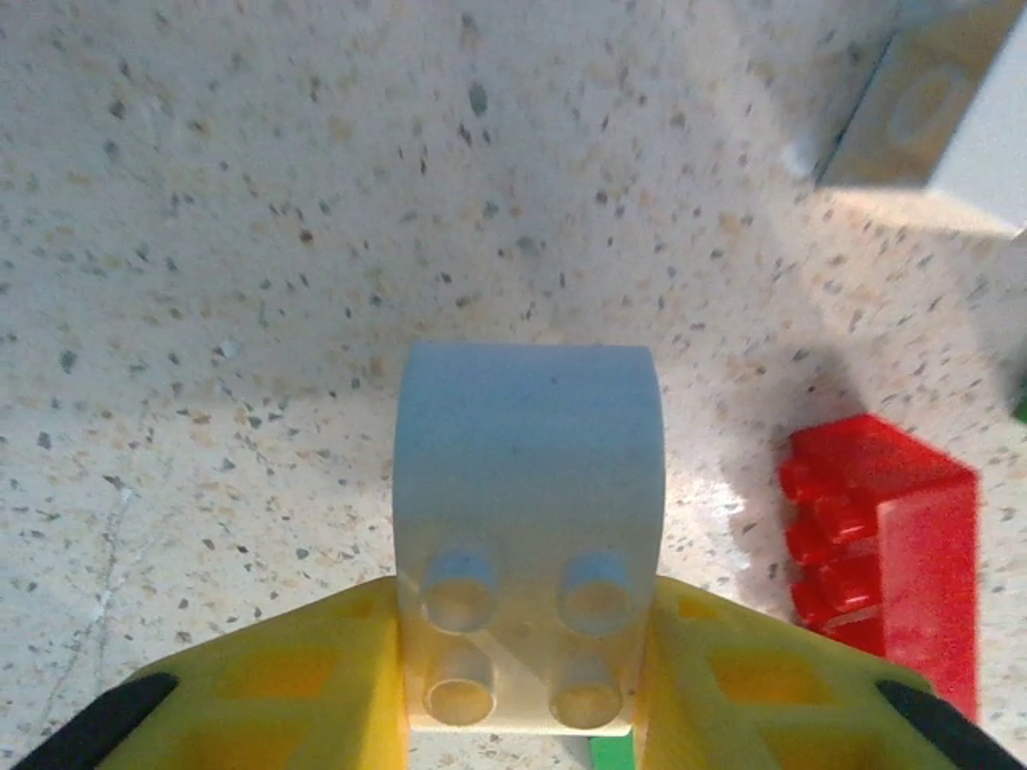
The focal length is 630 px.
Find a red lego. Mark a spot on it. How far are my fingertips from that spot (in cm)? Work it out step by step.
Where the fingertips would meet: pixel (521, 613), depth ≈ 9.3 cm
Red lego: pixel (883, 536), depth ≈ 11.2 cm
Ahead = object depth − fingertip depth = 11.2 − 9.3 = 1.9 cm
Right of the fingertips ≈ 6.6 cm
Down from the fingertips ≈ -0.7 cm
Straight-line distance = √(ahead² + right² + down²) = √(1.9² + 6.6² + (-0.7)²) = 6.9 cm
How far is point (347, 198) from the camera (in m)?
0.118
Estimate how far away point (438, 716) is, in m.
0.082
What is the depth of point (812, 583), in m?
0.141
